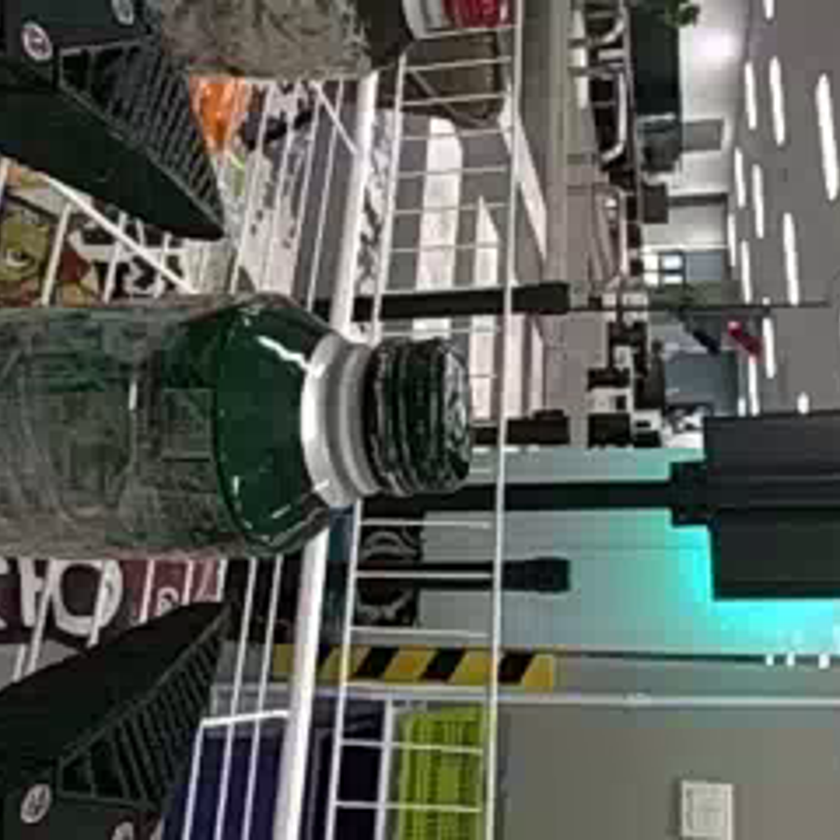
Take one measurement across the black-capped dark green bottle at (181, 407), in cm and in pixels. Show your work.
True size ≈ 5.8 cm
Edge pixels: (177, 303), (188, 554)
Size in the image = √((188 − 177)² + (554 − 303)²) = 251 px
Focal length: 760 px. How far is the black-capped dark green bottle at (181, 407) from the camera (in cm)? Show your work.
Distance from the camera = focal length × true size / size in the image = 760 × 5.8 / 251 = 17.6 cm
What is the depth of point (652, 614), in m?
1.97
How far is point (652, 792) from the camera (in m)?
1.83
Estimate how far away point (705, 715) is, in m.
1.86
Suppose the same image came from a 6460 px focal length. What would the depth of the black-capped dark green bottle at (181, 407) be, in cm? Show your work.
Distance from the camera = focal length × true size / size in the image = 6460 × 5.8 / 251 = 149.3 cm
